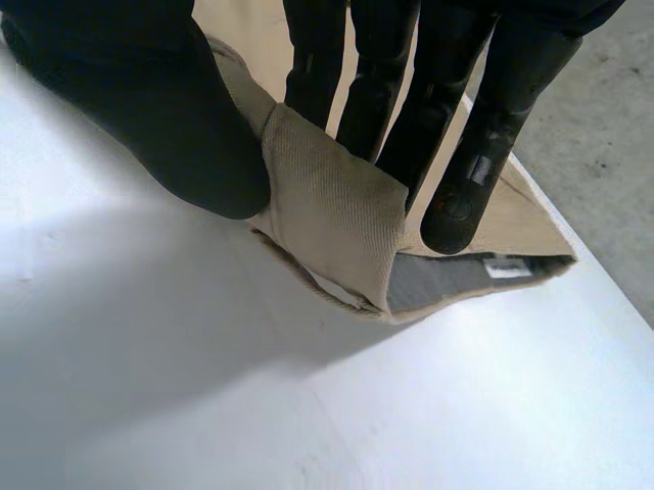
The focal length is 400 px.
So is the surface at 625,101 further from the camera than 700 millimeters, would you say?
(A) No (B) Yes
A
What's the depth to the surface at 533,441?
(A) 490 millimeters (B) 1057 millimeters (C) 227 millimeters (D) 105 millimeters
C
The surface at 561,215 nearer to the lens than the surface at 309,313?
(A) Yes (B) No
B
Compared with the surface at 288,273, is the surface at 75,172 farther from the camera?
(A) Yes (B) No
B
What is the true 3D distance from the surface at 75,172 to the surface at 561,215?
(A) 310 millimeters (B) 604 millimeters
B
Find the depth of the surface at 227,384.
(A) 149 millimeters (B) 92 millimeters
A
